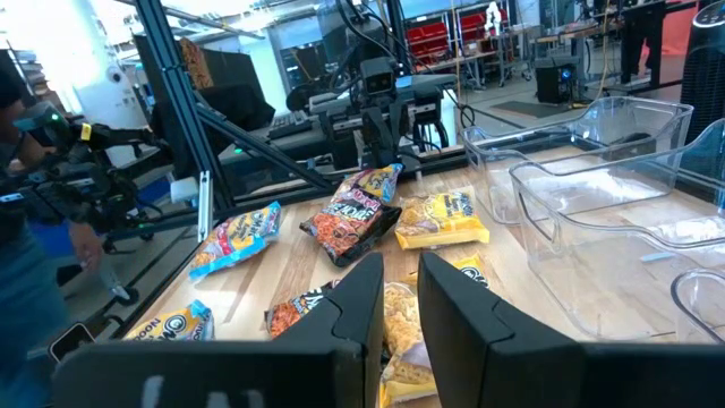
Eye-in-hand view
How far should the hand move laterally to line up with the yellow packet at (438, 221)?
Estimate: 0.073 m right.
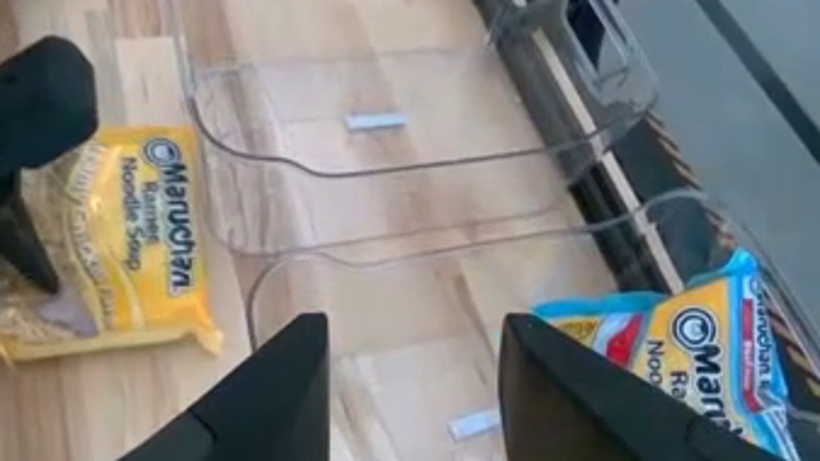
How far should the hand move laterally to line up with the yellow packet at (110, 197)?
Estimate: 0.145 m left.
